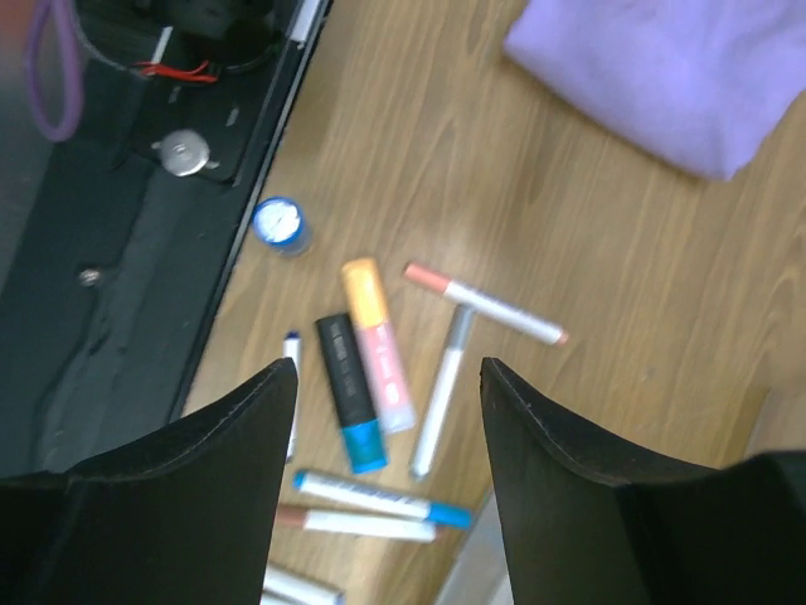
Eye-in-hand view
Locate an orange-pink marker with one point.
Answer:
(380, 343)
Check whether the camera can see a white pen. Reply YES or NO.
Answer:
YES
